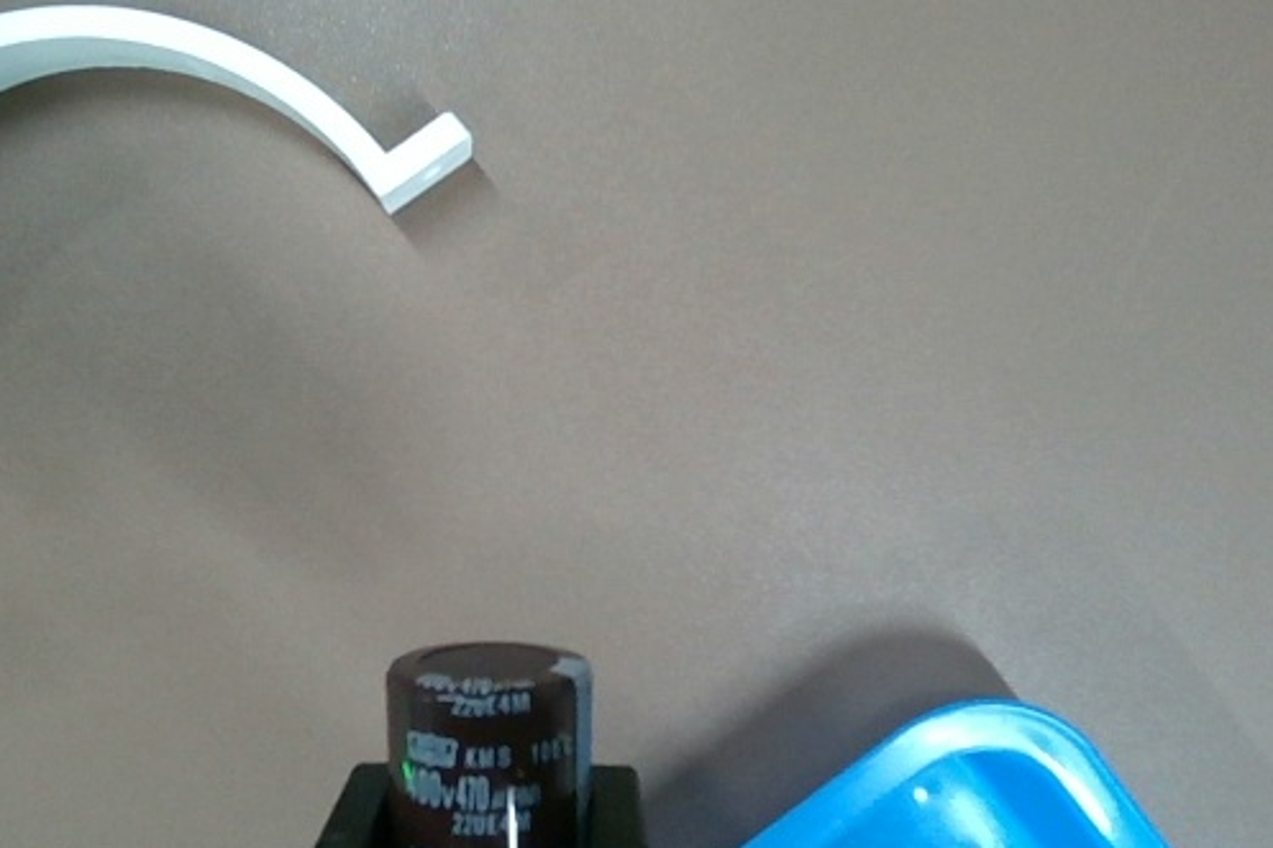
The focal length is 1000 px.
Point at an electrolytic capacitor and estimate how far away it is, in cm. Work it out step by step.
Pixel: (485, 757)
Edges: (395, 832), (587, 832)
Apparent span = 587 − 395 = 192 px
Real span ≈ 2.6 cm
Distance = focal length × real span ÷ apparent span = 1000 × 2.6 ÷ 192 = 13.5 cm
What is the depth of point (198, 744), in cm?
27.0
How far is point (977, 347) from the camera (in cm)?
26.0
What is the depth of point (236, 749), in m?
0.270
